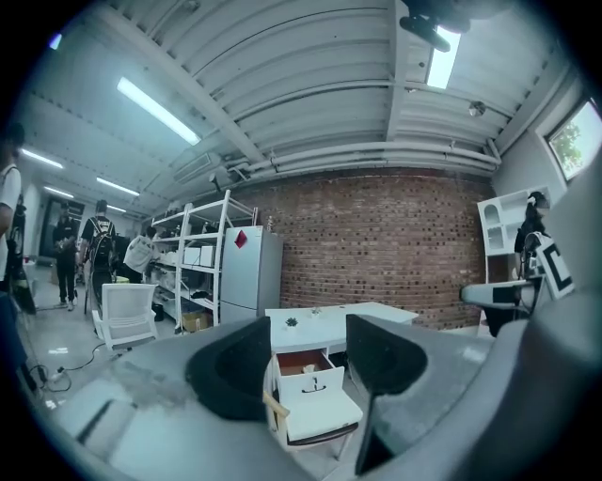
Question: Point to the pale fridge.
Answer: [248, 277]

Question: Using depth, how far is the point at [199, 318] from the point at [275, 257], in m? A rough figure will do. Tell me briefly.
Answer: Straight-line distance, the point at [199, 318] to the point at [275, 257]: 1.3 m.

